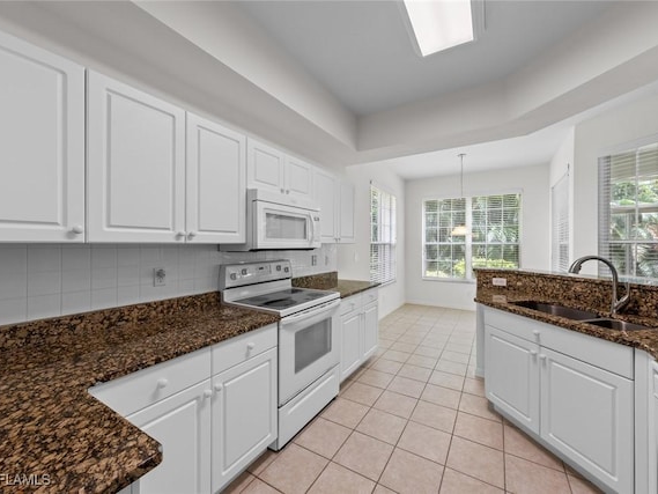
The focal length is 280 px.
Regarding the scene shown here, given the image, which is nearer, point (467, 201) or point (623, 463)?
point (623, 463)

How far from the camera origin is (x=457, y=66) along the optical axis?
2.16 m

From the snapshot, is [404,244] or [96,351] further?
[404,244]

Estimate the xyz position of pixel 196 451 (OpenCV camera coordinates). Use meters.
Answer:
(-0.62, 0.96, 1.35)

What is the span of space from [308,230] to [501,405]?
2.01 meters

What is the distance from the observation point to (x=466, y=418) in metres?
2.12

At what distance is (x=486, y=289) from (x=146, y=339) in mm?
2737

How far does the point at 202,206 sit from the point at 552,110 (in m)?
2.66

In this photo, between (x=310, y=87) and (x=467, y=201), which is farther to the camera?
(x=467, y=201)

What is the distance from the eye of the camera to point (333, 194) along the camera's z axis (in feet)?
9.77

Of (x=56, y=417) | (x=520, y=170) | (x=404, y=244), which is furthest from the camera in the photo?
(x=404, y=244)

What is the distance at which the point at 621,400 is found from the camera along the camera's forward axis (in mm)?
1298

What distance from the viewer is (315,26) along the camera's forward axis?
183 centimetres

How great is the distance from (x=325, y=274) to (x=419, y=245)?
11.2 feet

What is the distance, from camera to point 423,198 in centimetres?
587

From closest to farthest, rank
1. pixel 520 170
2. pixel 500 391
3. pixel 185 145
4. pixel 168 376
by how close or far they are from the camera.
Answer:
1. pixel 168 376
2. pixel 185 145
3. pixel 500 391
4. pixel 520 170

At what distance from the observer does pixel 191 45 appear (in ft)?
5.07

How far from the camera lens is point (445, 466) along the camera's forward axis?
168cm

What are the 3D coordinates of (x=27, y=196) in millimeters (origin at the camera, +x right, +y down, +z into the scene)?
(-1121, -190, 1096)

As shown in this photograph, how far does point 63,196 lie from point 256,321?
1043 mm

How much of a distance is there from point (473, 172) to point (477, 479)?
5115mm

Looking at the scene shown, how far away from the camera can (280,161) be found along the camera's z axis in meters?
2.28

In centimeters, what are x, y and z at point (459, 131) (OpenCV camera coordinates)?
(120, -106, 251)
